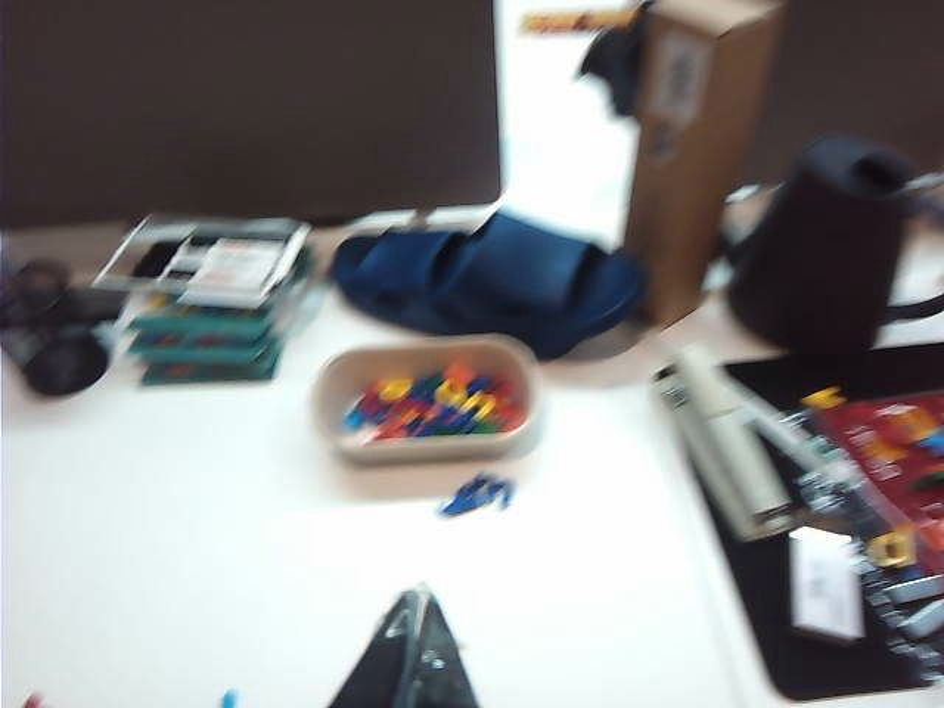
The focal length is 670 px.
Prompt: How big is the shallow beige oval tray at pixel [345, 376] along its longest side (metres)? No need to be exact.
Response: 0.19 m

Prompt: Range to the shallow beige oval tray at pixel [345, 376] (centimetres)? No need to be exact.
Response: 60 cm

